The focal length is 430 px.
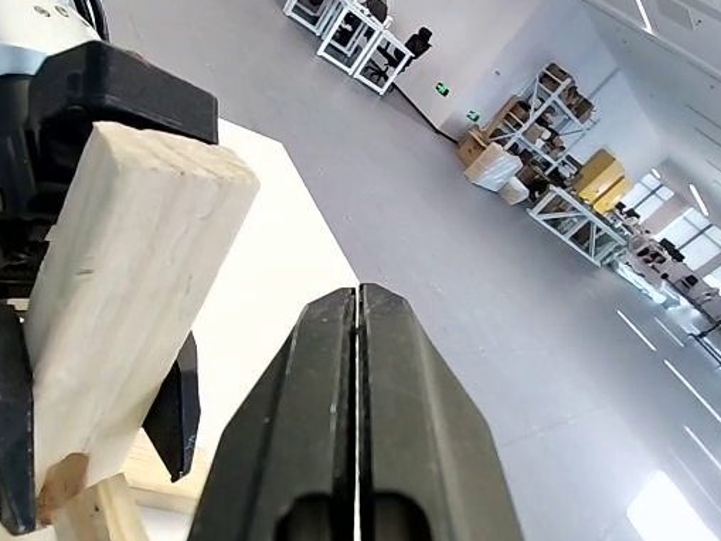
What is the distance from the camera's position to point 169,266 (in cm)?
11.4

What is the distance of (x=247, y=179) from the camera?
0.390 feet

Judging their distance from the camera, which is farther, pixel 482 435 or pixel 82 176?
pixel 82 176

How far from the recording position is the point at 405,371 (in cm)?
6.7

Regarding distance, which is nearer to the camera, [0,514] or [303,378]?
[303,378]

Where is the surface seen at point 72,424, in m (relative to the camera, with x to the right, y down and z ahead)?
(-0.081, 0.043, 0.119)

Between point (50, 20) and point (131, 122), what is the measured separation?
0.348ft

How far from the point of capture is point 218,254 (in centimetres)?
12.4

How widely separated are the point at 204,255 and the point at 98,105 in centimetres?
4.5

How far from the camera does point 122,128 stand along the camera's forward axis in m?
0.10

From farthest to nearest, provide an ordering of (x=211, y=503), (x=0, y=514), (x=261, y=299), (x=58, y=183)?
(x=261, y=299) → (x=58, y=183) → (x=0, y=514) → (x=211, y=503)

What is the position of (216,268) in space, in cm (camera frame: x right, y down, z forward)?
(-4.3, -0.1, 12.6)

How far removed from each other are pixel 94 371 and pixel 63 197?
0.05m

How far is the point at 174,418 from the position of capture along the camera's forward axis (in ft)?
0.44

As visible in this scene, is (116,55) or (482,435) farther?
(116,55)

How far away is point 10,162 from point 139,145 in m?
0.06

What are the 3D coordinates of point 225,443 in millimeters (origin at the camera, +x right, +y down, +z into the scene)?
(-20, 25, 62)

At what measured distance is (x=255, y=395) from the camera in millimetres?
67

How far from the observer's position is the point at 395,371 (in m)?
0.07

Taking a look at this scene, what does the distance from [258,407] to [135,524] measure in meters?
0.10

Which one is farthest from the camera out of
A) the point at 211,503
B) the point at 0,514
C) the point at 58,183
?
the point at 58,183

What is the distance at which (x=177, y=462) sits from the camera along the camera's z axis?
133mm
